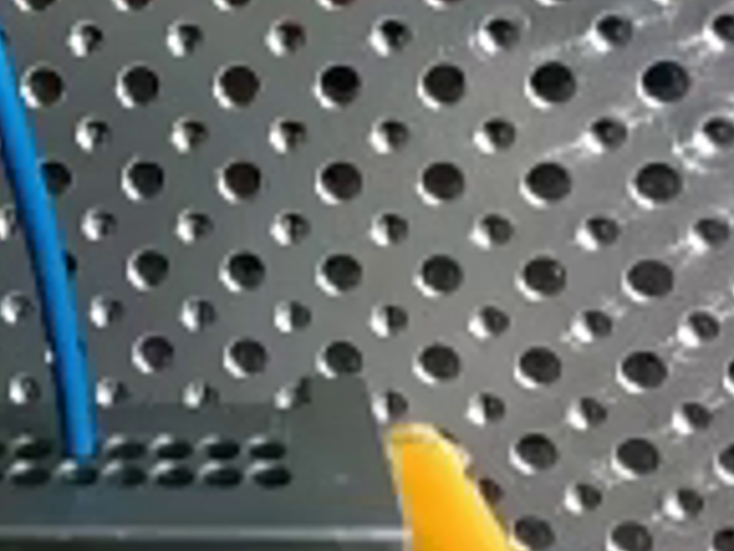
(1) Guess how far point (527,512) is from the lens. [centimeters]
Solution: Around 34.5 centimeters.
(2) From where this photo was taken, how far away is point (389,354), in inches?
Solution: It's about 13.0 inches away.
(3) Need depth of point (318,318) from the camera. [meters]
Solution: The depth is 0.327 meters.
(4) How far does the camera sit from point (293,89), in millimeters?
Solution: The depth is 307 millimeters.
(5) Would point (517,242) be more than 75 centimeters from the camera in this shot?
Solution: No
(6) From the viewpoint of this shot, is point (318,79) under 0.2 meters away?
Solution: No
